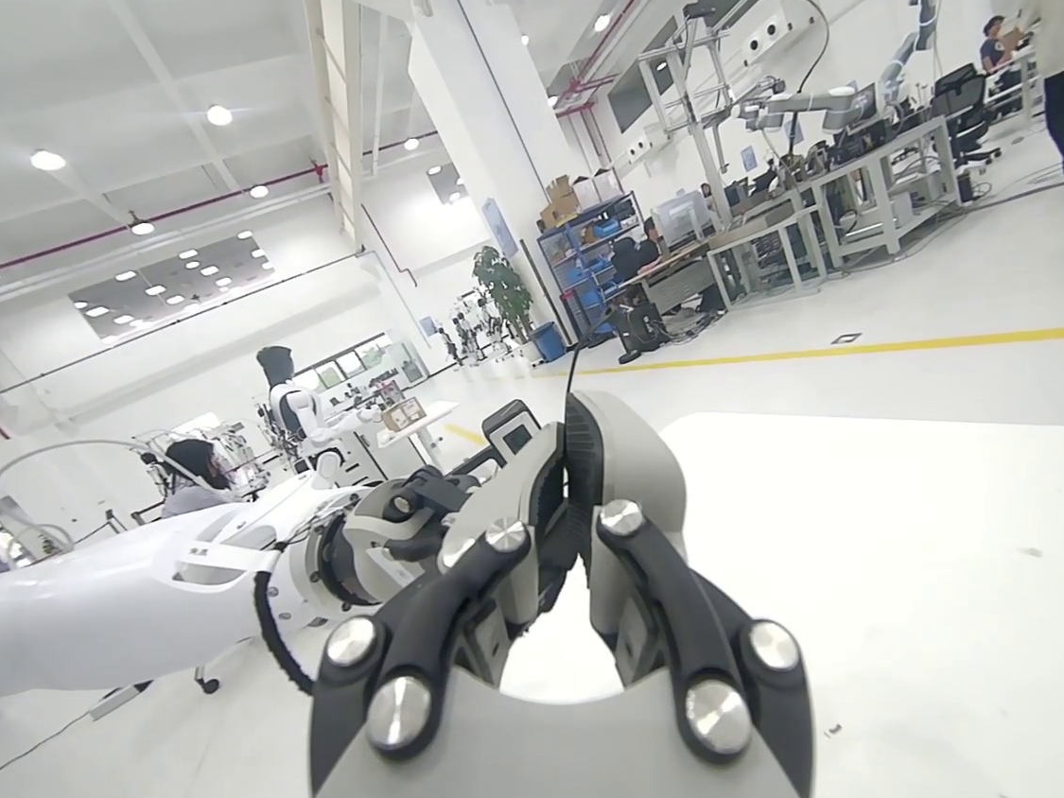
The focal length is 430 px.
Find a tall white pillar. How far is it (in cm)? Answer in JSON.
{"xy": [472, 137], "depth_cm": 413.7}
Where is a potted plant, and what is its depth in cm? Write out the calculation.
Pixel: (500, 289)
Endpoints: (480, 251), (531, 327)
Span in pixels = √((531 − 480)² + (327 − 251)²) = 92 px
Real span ≈ 122.4 cm
Distance from the camera = focal length × real span / span in pixels = 430 × 122.4 / 92 = 572.1 cm
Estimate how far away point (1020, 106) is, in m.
3.774
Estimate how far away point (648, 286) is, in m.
4.112
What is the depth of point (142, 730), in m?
2.128
